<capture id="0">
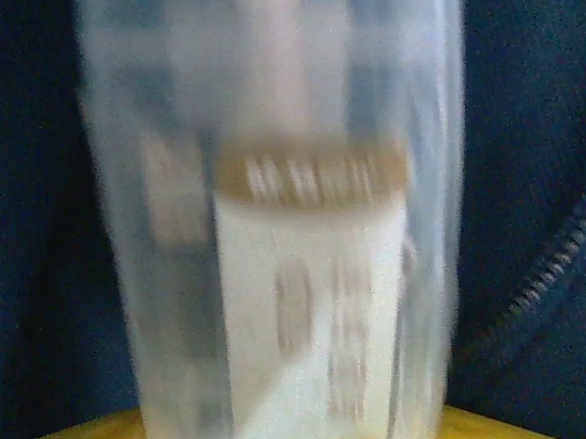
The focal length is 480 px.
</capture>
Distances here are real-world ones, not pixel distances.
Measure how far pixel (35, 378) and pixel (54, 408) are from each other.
0.8 cm

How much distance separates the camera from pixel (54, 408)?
10.6 cm

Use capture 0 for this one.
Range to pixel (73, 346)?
10.4 cm

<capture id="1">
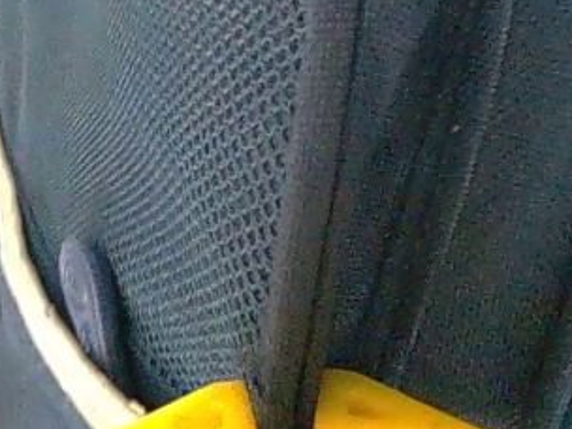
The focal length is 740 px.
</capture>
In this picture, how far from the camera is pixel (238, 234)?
9.0 cm

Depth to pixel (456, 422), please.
7.9 cm

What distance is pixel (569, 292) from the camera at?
11.1 cm

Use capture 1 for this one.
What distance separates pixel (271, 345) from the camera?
8.5 cm

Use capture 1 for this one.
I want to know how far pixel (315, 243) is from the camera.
8.2 cm

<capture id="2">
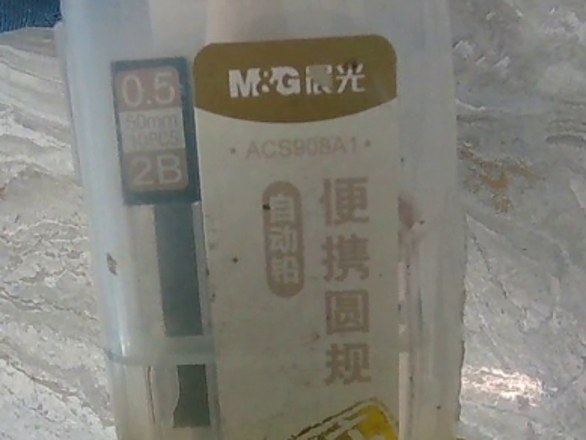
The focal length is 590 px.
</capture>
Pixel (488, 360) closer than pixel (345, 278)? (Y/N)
N

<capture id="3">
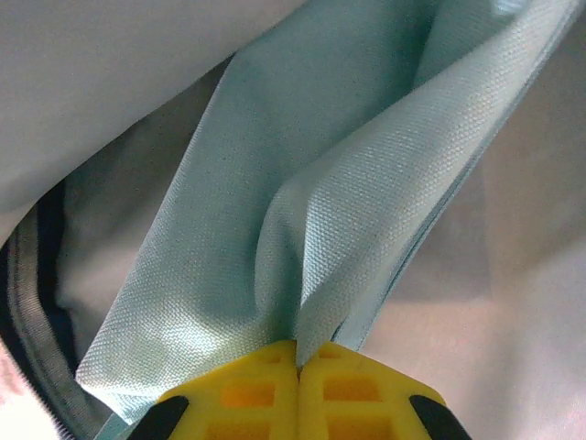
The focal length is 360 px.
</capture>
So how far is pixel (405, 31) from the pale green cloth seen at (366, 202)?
7.0 cm

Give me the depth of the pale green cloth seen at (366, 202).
8.3 cm

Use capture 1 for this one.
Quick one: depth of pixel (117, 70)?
11.1 cm

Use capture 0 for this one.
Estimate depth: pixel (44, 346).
10.4 cm

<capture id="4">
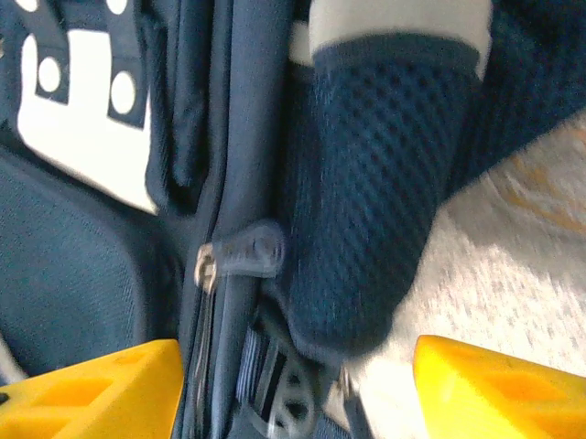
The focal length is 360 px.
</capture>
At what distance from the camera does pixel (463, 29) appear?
6.9 cm

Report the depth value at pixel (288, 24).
9.1 cm

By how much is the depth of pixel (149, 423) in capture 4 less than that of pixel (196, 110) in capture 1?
2.0 cm

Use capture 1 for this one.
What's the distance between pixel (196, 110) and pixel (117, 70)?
2.4 cm

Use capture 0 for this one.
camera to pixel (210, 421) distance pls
7.7 cm

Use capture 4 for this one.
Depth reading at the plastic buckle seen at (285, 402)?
9.8 cm

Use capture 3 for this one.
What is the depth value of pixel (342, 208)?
8.3 cm

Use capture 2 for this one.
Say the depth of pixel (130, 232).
7.5 cm

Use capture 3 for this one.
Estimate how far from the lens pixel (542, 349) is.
12.4 cm

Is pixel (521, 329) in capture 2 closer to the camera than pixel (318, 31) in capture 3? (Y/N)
N

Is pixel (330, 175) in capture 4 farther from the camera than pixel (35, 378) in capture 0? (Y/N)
N

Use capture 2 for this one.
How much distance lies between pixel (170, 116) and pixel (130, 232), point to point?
1.6 cm

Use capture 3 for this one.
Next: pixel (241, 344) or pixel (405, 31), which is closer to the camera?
pixel (241, 344)

